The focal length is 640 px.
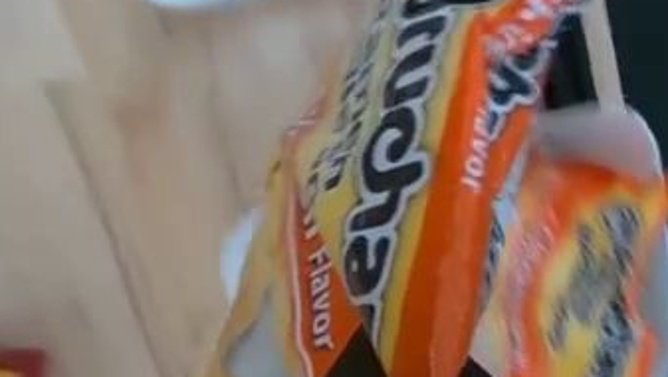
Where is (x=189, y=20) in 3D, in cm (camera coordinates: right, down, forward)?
(-7.3, -8.3, 32.5)

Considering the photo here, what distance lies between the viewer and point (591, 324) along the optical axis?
27.7 centimetres

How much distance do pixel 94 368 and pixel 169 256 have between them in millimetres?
74

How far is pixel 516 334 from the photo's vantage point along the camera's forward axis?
0.296 meters

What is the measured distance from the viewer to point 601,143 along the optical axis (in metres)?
0.293

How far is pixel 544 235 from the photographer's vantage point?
11.77 inches

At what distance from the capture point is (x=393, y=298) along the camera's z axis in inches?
3.33

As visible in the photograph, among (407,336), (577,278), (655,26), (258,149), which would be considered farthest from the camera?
(655,26)

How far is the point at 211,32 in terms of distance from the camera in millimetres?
327

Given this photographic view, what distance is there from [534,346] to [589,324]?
0.027 metres

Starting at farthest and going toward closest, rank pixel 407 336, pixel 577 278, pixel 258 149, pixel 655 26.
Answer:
pixel 655 26
pixel 258 149
pixel 577 278
pixel 407 336

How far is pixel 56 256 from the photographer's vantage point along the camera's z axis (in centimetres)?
32.5

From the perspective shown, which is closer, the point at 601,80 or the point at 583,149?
the point at 583,149

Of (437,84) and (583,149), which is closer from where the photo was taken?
(437,84)

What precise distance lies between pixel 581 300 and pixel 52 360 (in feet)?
0.877

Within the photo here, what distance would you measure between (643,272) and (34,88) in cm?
29.5

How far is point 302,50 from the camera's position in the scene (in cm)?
33.6

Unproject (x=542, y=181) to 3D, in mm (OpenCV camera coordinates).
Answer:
(98, -3, 303)

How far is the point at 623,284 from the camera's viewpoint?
27.1cm

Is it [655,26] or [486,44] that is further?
[655,26]

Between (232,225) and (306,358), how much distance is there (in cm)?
22.9

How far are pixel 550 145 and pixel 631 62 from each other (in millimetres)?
1077

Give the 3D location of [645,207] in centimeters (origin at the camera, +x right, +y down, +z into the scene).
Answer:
(13.1, 0.8, 27.1)
